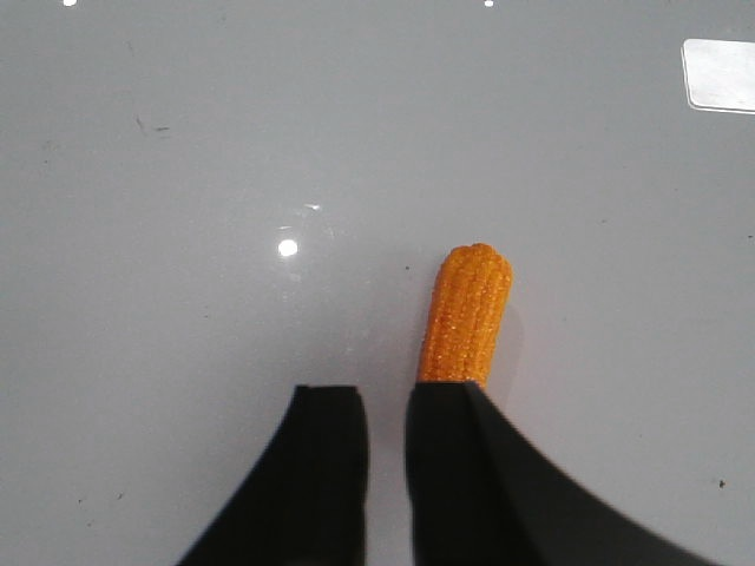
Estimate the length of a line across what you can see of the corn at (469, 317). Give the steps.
Real size: about 4.2 cm
Edges: (431, 307), (500, 325)
Size in the image = sqrt((500 - 431)^2 + (325 - 307)^2) = 71 px
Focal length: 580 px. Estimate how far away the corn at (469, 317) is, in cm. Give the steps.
Depth = focal length * real size / size in the image = 580 * 4.2 / 71 = 34.3 cm
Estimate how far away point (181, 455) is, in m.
0.35
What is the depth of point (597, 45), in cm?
49.7
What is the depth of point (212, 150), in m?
0.46
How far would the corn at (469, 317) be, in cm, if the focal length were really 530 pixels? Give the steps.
Depth = focal length * real size / size in the image = 530 * 4.2 / 71 = 31.4 cm
